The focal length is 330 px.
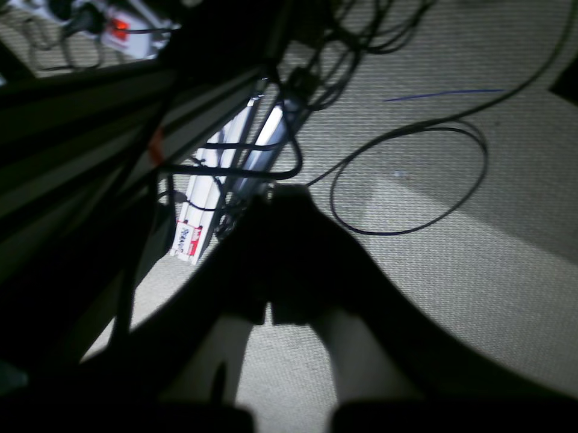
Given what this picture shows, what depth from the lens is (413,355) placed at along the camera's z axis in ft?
0.178

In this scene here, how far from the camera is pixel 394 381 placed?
2.14 inches

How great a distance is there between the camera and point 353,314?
0.224 ft

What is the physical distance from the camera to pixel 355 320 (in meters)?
0.067

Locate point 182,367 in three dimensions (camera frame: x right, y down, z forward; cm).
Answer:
(-1.7, 2.4, 5.1)

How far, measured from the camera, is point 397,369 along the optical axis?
53 millimetres

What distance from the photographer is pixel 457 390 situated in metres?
0.047

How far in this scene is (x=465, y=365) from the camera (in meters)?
0.052

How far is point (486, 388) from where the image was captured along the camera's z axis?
4.8cm

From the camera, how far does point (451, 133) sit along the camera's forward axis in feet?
1.588
